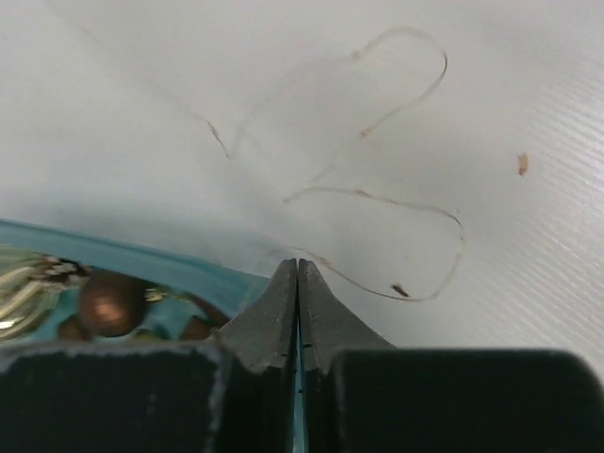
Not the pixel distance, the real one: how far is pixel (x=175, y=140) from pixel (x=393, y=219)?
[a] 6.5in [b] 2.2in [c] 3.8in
[a] 6.5in
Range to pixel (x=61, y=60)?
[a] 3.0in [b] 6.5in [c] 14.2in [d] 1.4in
[c] 14.2in
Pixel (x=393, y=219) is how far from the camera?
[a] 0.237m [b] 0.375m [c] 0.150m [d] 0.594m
[a] 0.237m
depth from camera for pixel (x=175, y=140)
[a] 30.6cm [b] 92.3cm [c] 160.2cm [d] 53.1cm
[a] 30.6cm
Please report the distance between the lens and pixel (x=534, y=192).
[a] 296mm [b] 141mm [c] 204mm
[c] 204mm
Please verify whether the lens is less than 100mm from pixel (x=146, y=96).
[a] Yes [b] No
[b] No
